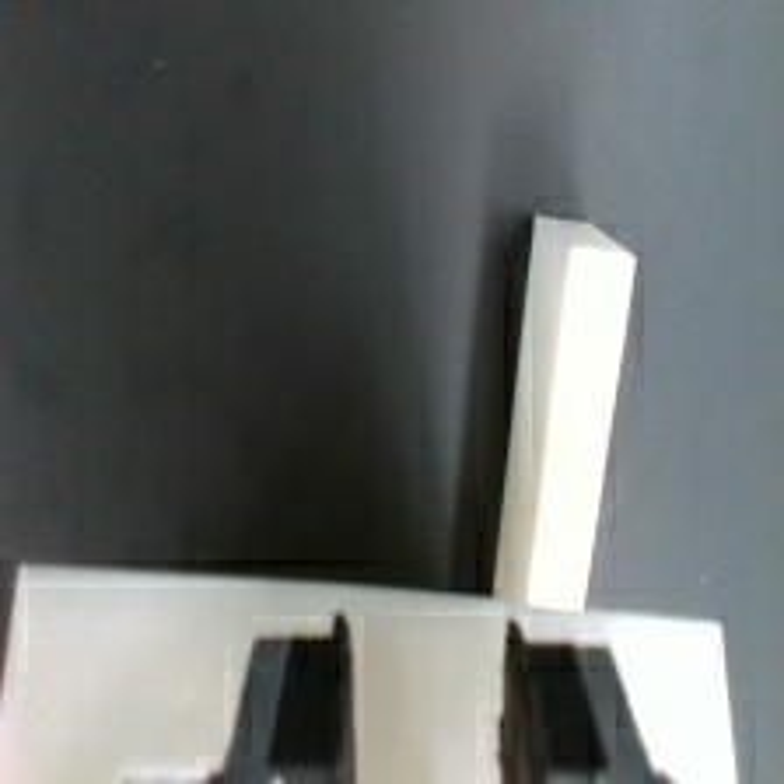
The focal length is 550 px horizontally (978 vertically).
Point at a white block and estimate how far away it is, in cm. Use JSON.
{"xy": [579, 295], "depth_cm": 16.7}
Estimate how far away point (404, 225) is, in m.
0.185
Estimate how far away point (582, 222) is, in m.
0.194
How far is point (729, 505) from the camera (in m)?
0.226
